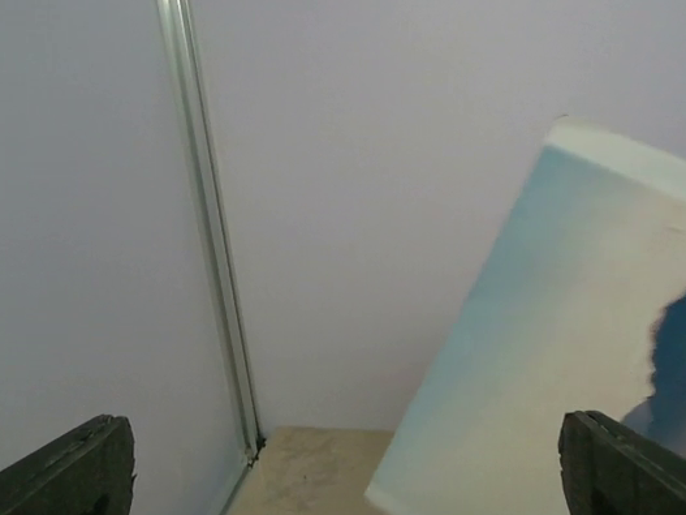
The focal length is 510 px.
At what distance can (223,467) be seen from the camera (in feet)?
2.315

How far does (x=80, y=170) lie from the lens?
1.487 feet

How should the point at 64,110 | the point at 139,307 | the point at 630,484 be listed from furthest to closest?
the point at 139,307
the point at 64,110
the point at 630,484

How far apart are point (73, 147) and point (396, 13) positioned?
0.368 meters

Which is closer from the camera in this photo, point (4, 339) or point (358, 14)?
point (4, 339)

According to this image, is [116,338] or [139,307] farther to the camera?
[139,307]

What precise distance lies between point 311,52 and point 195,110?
16.0 cm

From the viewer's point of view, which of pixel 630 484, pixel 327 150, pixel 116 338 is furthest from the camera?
pixel 327 150

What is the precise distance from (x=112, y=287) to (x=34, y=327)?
0.326 feet

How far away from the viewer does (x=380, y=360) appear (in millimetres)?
715

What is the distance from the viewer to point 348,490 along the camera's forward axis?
2.106ft

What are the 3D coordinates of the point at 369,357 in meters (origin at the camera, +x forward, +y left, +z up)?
(0.717, -0.037, -0.141)

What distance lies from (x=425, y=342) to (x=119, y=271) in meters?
0.397

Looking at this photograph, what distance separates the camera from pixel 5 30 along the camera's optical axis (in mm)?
378

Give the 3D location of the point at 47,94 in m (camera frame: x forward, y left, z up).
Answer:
(0.418, 0.245, 0.135)

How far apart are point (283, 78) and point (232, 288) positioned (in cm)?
29.0

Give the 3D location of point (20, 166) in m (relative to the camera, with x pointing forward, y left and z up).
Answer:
(0.389, 0.250, 0.071)

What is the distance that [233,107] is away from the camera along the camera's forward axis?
642 millimetres

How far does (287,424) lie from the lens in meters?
0.783

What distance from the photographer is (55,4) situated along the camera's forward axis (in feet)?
1.392

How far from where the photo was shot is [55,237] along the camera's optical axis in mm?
422

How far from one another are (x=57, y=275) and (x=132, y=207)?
0.123 m

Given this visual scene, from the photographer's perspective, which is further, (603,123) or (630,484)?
(603,123)
